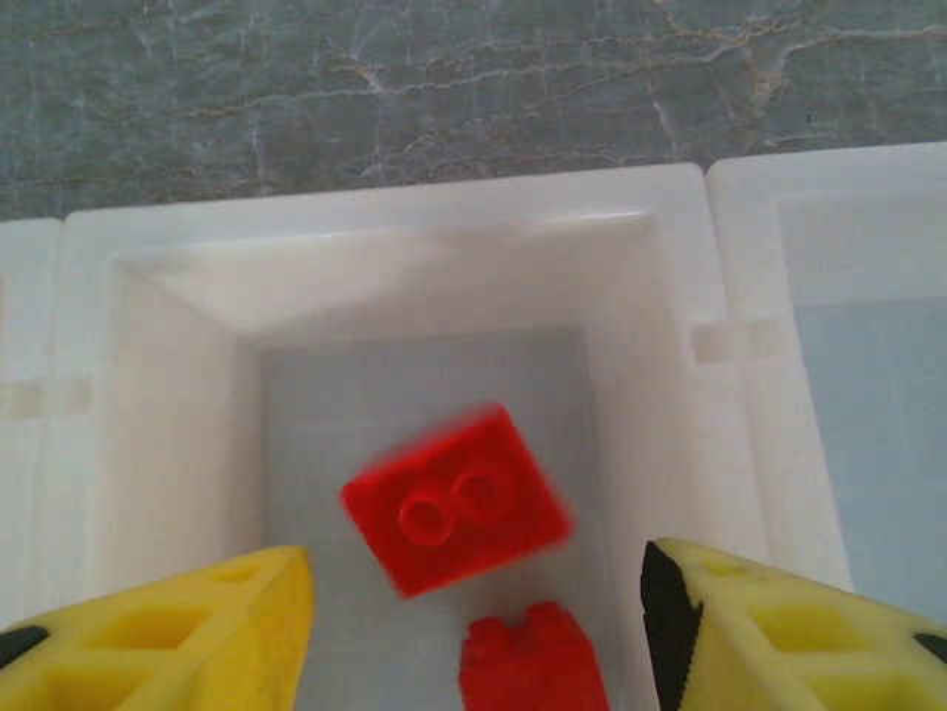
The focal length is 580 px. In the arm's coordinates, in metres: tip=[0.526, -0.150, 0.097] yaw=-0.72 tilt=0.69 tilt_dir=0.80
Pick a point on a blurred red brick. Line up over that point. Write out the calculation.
Blurred red brick: pixel (457, 501)
Going straight down, the gripper lands at: (470, 553)
Offset right in the image ≈ -0.002 m
Offset up in the image ≈ 0.011 m
Image right, in the arm's axes = (cos(yaw), sin(yaw)) = (cos(-0.72), sin(-0.72)) = (0.752, -0.659)
Image up, in the arm's axes = (-sin(yaw), cos(yaw)) = (0.659, 0.752)
Move = offset right × image right + offset up × image up = -0.002 × (0.752, -0.659) + 0.011 × (0.659, 0.752) = (0.006, 0.010) m
New position = tip + move = (0.526, -0.150) + (0.006, 0.010) = (0.532, -0.140) m
Distance to move = √(0.006² + 0.010²) = 0.012 m
Lined up before the move (within 0.02 m)? 0.012 < 0.02, so yes
